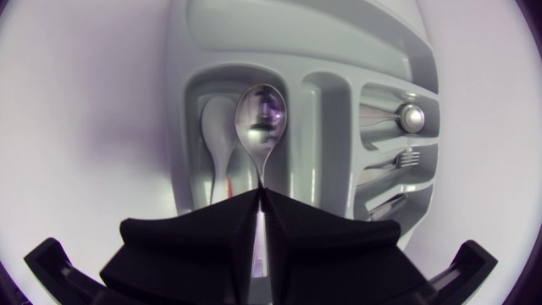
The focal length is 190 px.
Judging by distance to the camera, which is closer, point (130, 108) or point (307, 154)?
point (130, 108)

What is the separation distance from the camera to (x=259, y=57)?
9.8 cm

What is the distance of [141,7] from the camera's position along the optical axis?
9.5 centimetres

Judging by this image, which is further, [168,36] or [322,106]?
[322,106]

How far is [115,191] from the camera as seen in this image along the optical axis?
4.11 inches

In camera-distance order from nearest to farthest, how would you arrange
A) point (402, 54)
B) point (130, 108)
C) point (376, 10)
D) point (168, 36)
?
point (168, 36) < point (130, 108) < point (376, 10) < point (402, 54)

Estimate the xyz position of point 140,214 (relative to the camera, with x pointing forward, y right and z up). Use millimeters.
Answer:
(113, -90, -53)

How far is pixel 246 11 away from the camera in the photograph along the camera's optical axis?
0.13 meters

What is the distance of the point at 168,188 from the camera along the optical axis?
0.397 feet

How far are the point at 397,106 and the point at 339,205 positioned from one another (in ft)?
0.60

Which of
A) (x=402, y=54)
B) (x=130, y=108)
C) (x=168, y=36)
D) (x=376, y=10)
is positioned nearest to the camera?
(x=168, y=36)

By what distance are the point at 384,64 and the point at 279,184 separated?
0.22m

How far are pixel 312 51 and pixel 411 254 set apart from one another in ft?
2.28

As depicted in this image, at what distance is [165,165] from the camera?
119 millimetres

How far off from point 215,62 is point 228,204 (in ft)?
0.23

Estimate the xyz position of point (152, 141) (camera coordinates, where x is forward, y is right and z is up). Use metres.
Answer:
(0.114, -0.074, 0.001)

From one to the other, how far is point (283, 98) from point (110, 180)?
0.422 feet

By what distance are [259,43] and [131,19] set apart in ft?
0.34

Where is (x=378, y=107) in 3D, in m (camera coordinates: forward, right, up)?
(0.203, 0.141, 0.044)

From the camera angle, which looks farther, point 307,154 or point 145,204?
point 307,154

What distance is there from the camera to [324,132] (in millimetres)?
147

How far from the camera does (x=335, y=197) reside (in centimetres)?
14.1

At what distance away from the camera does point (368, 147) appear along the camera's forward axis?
0.14 meters
